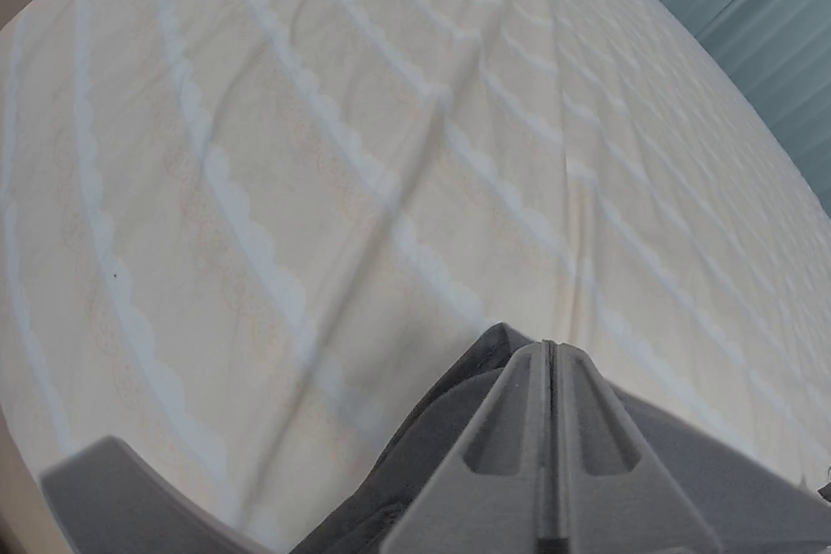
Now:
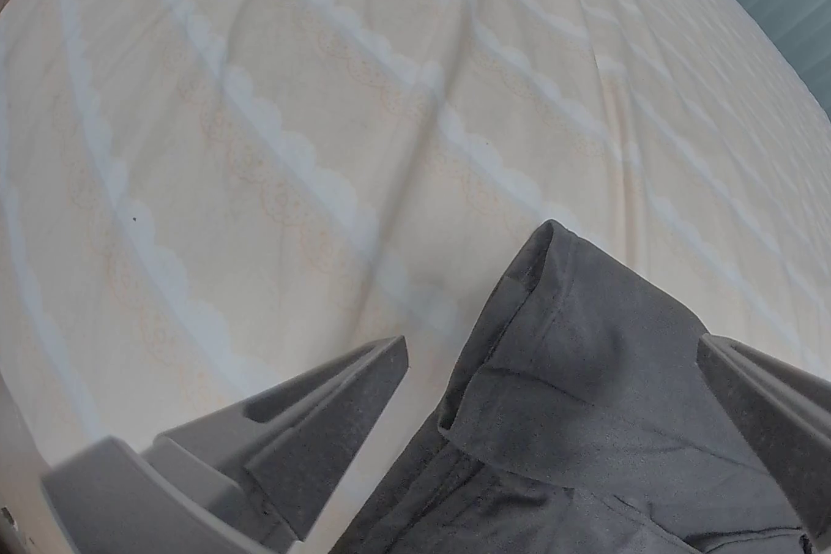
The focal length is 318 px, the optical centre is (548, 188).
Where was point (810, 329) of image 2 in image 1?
[771, 438]
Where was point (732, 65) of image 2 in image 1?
[719, 159]
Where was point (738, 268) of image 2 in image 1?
[692, 382]
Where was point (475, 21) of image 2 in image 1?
[449, 121]
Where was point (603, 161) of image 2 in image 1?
[555, 275]
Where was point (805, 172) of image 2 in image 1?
[787, 269]
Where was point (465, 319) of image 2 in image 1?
[390, 424]
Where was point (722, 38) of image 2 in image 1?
[713, 130]
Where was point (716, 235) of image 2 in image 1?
[671, 349]
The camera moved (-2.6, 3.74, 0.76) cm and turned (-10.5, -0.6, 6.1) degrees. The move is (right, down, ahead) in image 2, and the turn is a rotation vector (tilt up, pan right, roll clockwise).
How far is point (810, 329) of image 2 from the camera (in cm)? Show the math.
In image 1: (771, 438)
Lens distortion: too large to triangulate
Depth by eye ≈ 28.3 cm
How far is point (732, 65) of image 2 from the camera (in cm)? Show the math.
In image 1: (719, 159)
Lens distortion: too large to triangulate
Depth by eye ≈ 47.0 cm
